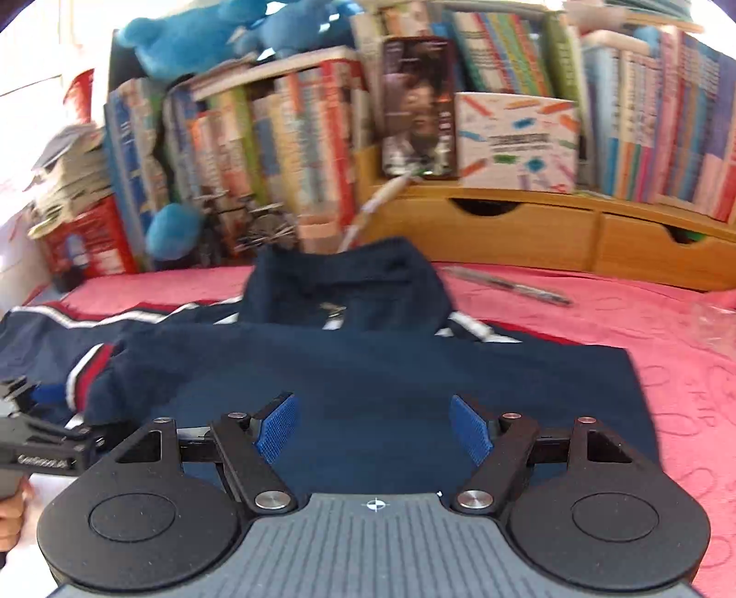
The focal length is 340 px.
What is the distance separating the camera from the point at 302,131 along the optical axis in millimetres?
345

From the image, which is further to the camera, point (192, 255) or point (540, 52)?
point (192, 255)

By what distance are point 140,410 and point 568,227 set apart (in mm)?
411

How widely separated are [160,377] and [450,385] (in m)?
0.207

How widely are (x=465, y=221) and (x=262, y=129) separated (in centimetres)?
27.0

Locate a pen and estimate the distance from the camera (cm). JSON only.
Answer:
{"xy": [506, 285], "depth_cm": 31.8}

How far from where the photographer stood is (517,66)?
0.278 metres

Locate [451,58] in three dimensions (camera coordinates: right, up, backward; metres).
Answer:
(0.078, 0.270, -0.279)

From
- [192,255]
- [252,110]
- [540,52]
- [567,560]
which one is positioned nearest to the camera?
[567,560]

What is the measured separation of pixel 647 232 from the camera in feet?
0.885

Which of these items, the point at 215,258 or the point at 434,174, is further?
the point at 215,258

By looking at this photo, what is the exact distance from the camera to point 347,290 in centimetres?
30.8

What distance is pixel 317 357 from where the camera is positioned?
225 mm

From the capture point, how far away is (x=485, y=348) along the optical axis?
22.8 centimetres

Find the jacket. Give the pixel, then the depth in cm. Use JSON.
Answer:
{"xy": [368, 368], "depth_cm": 21.9}

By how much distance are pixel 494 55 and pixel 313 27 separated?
0.662 feet

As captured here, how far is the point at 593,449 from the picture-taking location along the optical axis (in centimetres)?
7.6

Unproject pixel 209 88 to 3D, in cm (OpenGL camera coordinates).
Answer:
(-20.1, 27.7, -31.3)

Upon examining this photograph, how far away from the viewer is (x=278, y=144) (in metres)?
0.369
